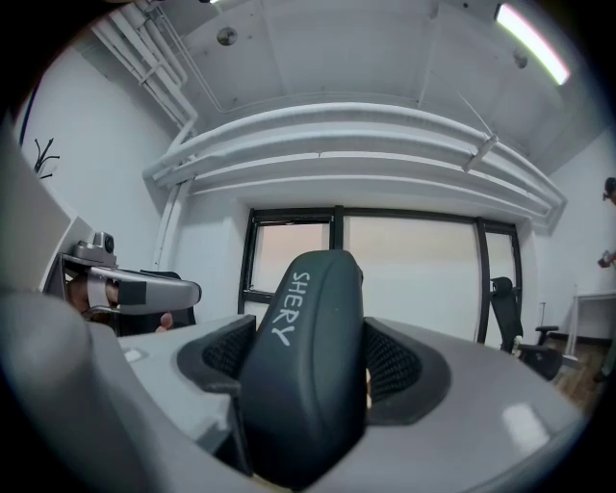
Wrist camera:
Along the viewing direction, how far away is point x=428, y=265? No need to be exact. 118 cm.
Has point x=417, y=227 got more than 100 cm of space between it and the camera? Yes.
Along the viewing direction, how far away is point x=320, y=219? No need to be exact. 138 cm.
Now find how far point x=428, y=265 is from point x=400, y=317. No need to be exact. 57 cm.
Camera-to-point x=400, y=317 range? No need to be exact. 113 cm.
